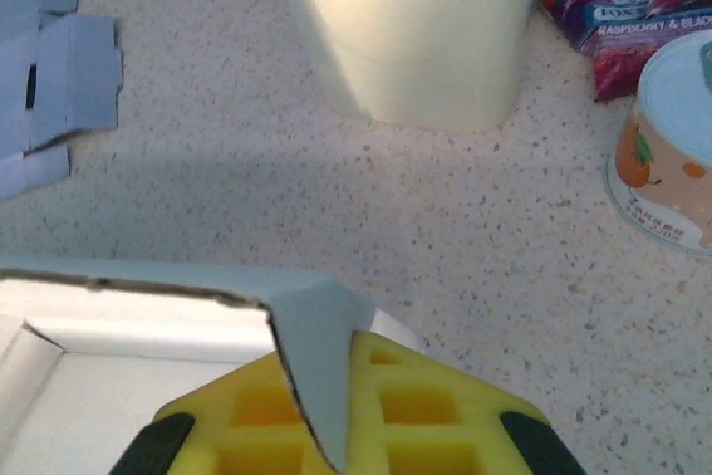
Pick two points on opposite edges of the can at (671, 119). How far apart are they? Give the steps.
Actual span ≈ 8.8 cm
Opposite edges: (671, 42), (671, 244)
Span in the image = 244 − 42 = 202 px
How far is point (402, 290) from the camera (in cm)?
23.4
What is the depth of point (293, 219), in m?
0.270
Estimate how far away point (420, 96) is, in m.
0.261
